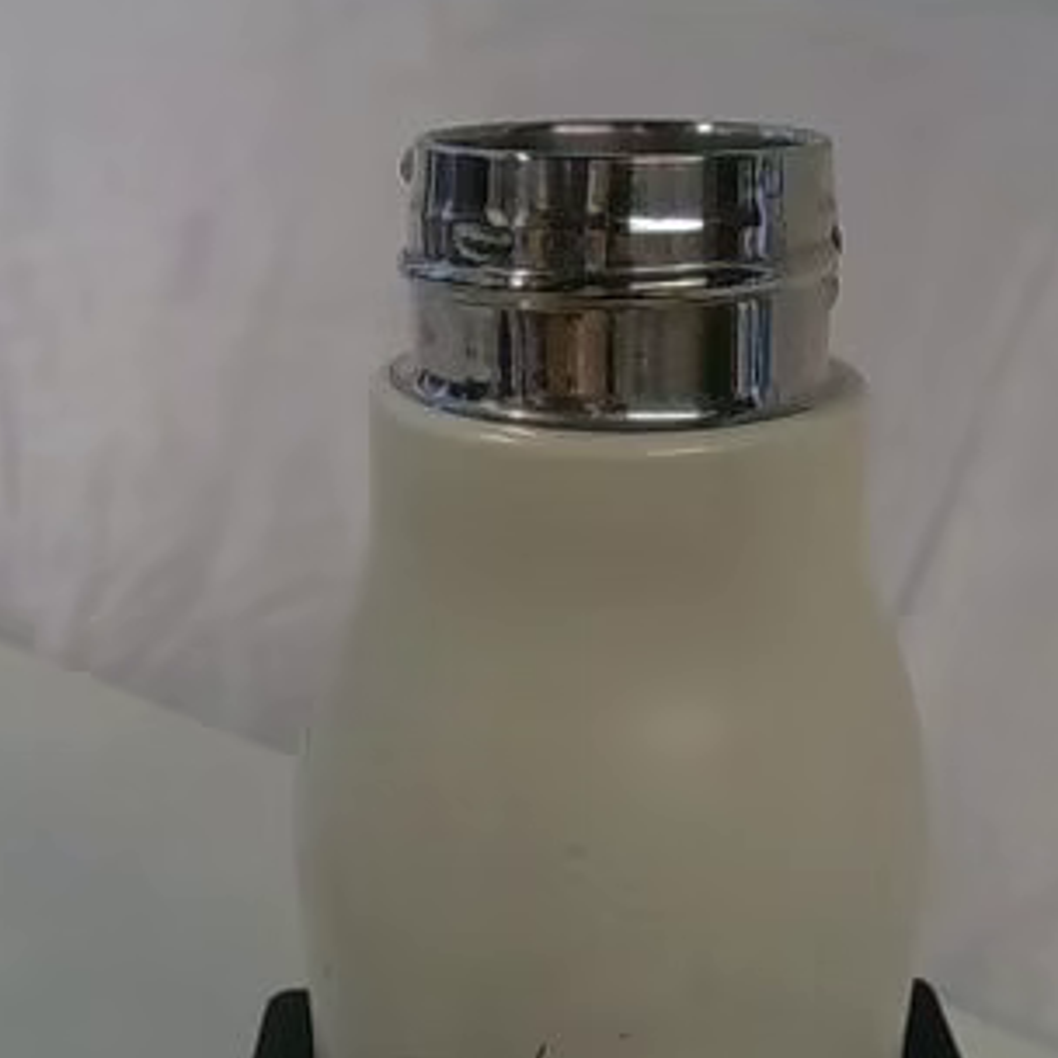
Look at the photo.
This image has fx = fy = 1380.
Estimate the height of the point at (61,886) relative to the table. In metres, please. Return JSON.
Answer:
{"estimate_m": 0.000}
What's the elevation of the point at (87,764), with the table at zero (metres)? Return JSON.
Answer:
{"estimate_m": 0.000}
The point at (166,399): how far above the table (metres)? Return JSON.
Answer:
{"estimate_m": 0.101}
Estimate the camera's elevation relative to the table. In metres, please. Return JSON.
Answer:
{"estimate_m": 0.271}
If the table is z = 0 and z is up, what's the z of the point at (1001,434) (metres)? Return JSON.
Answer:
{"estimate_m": 0.175}
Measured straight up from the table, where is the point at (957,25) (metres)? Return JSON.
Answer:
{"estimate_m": 0.296}
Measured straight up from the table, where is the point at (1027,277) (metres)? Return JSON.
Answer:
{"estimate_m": 0.226}
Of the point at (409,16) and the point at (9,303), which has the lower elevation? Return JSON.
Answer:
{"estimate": "point at (9,303)"}
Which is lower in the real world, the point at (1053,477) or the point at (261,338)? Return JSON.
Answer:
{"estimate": "point at (261,338)"}
